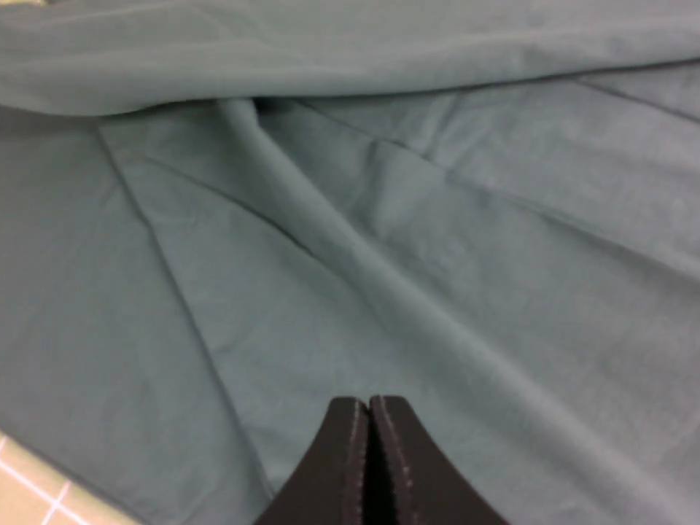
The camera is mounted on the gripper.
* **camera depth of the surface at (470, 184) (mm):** 328
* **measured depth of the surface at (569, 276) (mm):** 295
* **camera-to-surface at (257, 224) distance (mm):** 354
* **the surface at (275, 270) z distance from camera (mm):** 338
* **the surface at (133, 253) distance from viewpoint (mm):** 373
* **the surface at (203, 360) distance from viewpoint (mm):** 330
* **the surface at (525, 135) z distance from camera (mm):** 331
